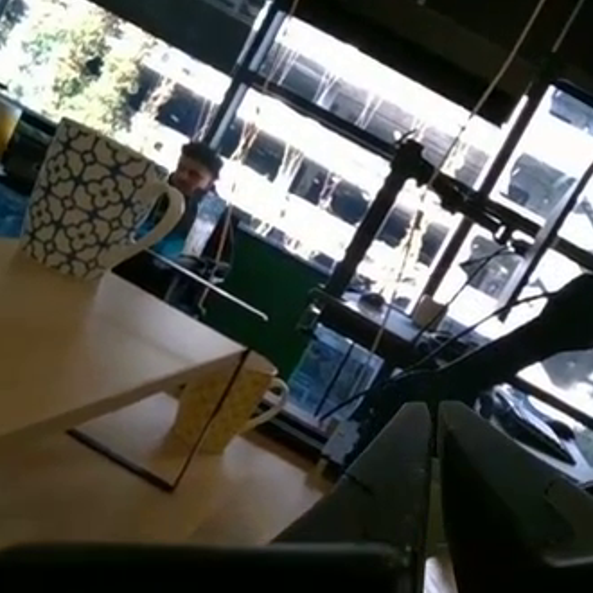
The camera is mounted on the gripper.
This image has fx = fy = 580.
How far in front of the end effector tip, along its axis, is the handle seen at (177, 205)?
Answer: Approx. 356 mm.
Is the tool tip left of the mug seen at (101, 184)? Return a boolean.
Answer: False
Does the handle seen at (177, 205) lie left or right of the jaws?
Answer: Left.
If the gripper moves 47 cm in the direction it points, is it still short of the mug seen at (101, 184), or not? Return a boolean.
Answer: False
